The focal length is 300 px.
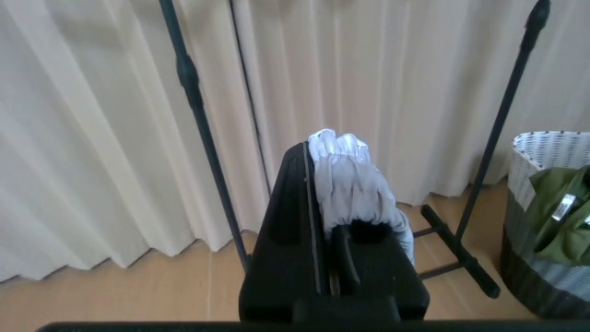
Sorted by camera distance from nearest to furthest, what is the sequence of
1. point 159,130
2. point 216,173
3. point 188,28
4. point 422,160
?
1. point 216,173
2. point 188,28
3. point 159,130
4. point 422,160

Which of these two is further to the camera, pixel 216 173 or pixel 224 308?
pixel 224 308

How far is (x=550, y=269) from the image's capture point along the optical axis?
798 millimetres

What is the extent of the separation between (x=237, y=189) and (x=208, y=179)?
126 mm

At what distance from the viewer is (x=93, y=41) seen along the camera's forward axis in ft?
2.380

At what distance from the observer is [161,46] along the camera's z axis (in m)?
0.745

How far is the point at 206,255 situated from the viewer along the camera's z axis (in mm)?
1218

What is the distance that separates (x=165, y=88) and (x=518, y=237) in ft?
3.524

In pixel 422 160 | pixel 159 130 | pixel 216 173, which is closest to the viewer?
pixel 216 173

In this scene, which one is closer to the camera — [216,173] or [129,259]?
[216,173]

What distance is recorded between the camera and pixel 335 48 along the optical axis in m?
0.873

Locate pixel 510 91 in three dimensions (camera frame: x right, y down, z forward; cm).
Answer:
(53.5, -17.8, 73.4)

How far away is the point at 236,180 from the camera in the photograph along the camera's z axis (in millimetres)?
1085

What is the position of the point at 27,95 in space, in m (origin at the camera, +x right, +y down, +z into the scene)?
(-0.669, -0.177, 0.773)

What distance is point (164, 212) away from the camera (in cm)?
108.6

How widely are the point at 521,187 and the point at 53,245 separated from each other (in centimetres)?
152.8

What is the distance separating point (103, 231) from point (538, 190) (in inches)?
51.99

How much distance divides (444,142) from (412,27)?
45.0 cm

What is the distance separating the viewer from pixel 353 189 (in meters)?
0.090

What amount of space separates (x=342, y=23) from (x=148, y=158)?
0.702m

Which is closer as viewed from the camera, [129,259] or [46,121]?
[46,121]

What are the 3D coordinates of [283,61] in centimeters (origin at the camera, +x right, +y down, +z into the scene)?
(-2.0, -29.4, 86.1)

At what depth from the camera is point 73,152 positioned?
899 mm
